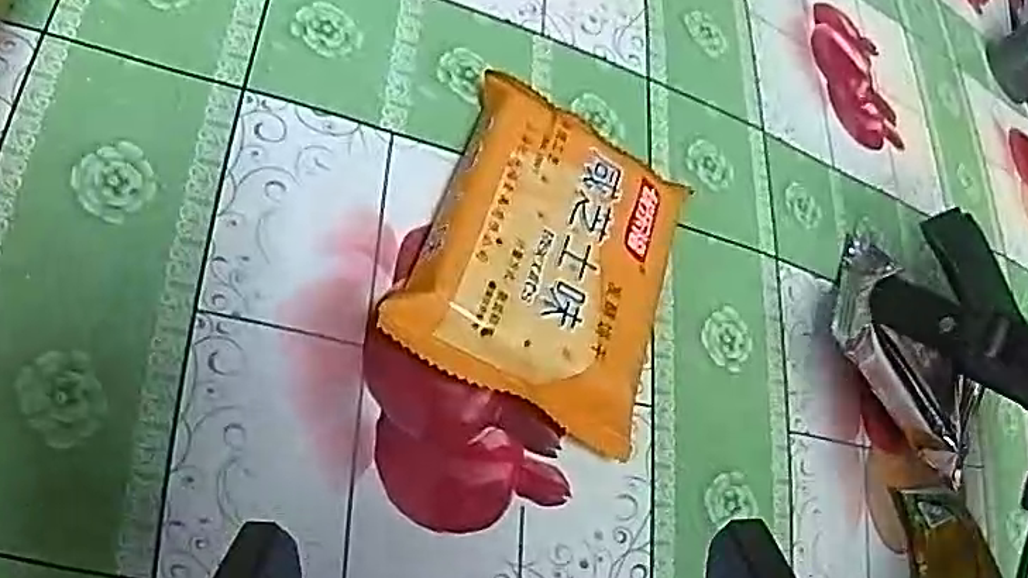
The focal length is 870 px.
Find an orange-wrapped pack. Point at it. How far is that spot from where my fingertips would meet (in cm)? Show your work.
Where the fingertips would meet: pixel (499, 538), depth: about 13.1 cm
Orange-wrapped pack: pixel (532, 295), depth: about 23.6 cm
Ahead = object depth - fingertip depth = 23.6 - 13.1 = 10.5 cm
Right of the fingertips: about 0.9 cm
Down from the fingertips: about -3.9 cm
Total distance = sqrt(ahead^2 + right^2 + down^2) = sqrt(10.5^2 + 0.9^2 + (-3.9)^2) = 11.2 cm
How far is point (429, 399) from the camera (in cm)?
23.1
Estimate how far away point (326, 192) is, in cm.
23.6
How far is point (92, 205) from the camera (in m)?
0.200
